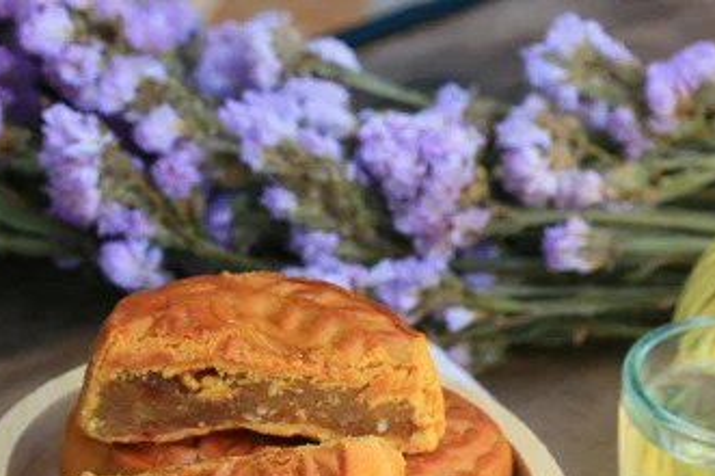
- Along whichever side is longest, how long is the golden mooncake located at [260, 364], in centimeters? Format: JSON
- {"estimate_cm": 7.2}
